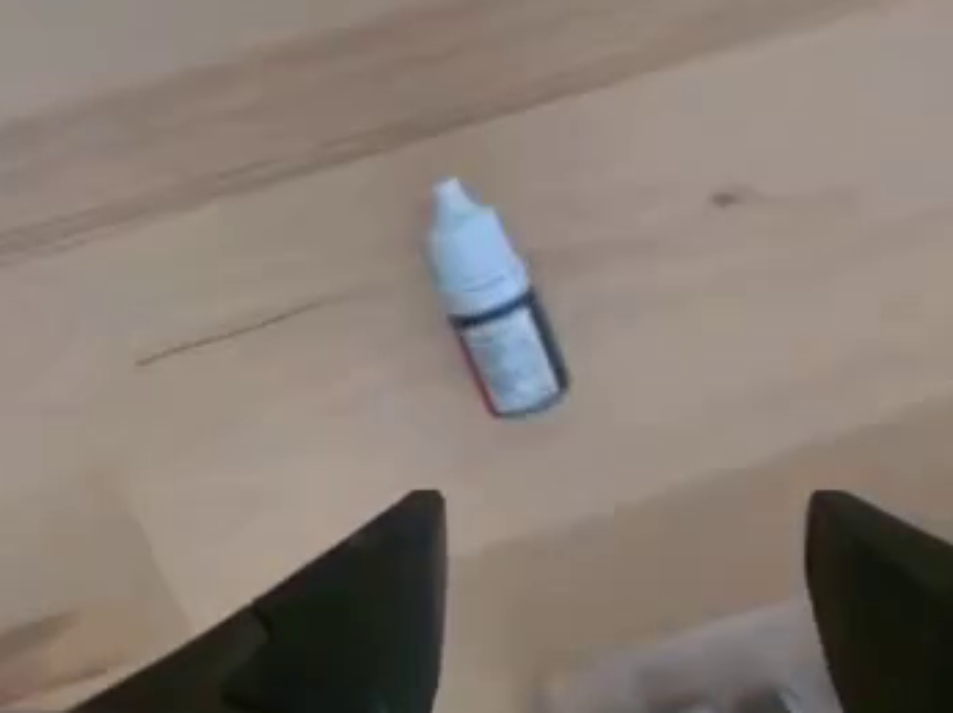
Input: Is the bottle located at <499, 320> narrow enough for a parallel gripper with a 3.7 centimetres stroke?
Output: Yes.
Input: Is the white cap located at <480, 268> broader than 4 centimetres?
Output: No.
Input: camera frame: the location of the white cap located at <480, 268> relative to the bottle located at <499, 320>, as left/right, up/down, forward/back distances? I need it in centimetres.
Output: Left by 0.4 centimetres, up by 1.0 centimetres and back by 0.4 centimetres.
